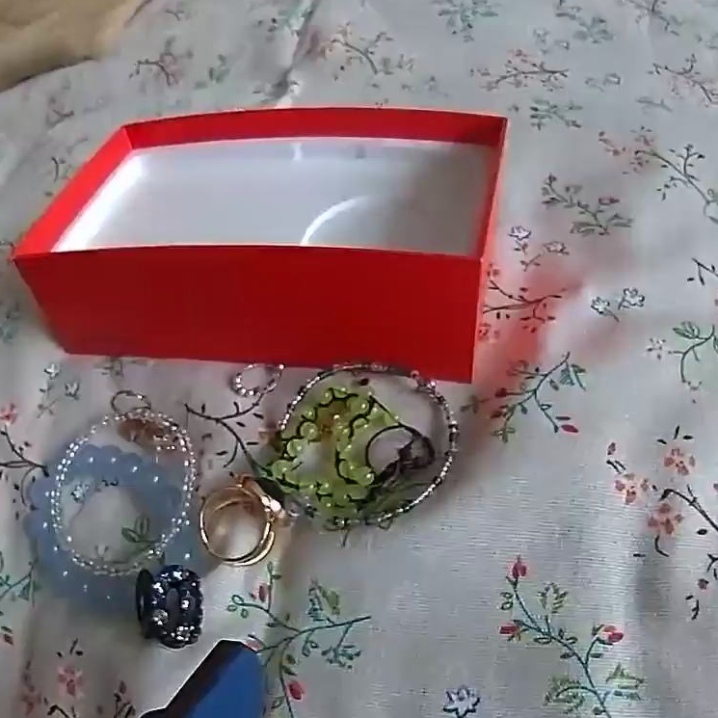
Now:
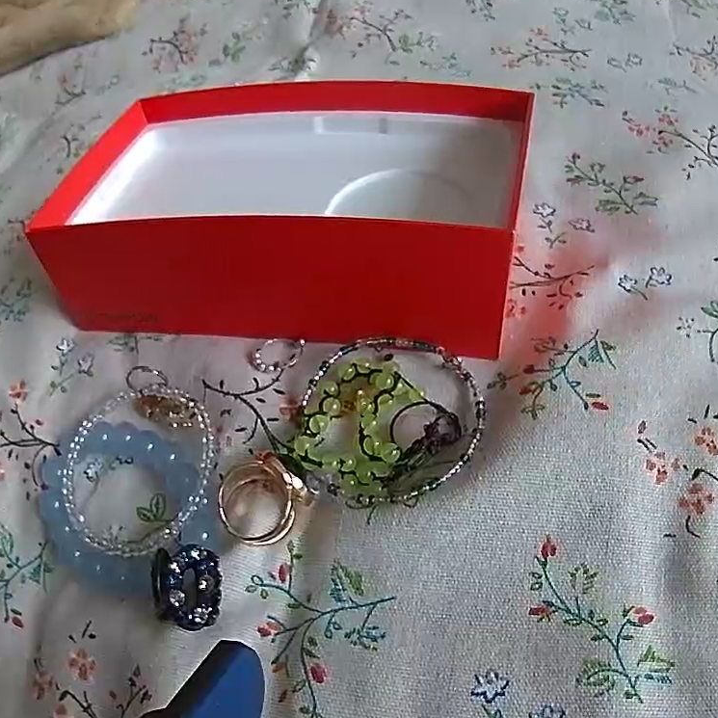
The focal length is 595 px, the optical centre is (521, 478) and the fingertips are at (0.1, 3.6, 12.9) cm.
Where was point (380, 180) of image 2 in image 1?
[356, 207]
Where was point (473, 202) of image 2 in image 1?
[445, 229]
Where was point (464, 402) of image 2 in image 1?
[438, 425]
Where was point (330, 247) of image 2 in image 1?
[306, 275]
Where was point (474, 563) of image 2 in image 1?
[446, 583]
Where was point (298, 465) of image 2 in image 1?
[276, 488]
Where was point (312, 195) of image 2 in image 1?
[290, 222]
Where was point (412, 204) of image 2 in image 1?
[386, 231]
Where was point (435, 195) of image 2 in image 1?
[408, 222]
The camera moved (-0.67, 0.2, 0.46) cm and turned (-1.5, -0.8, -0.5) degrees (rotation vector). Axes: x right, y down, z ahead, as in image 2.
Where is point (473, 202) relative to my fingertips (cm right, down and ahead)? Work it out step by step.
In image 1: (445, 229)
Lens distortion: too large to triangulate
Depth ~ 19.9 cm
Right of the camera ~ -1.7 cm
Down from the camera ~ -10.0 cm
Offset = (right, down, depth) - fingertips = (-1.7, -10.0, 19.9) - (0.1, 3.6, 12.9) = (-1.8, -13.6, 7.0) cm
Between the fingers? no
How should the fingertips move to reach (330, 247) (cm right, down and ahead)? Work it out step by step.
In image 1: (306, 275)
Lens distortion: too large to triangulate
Depth ~ 16.9 cm
Right of the camera ~ -6.0 cm
Down from the camera ~ -7.2 cm
Offset = (right, down, depth) - fingertips = (-6.0, -7.2, 16.9) - (0.1, 3.6, 12.9) = (-6.1, -10.8, 4.0) cm
Between the fingers? no
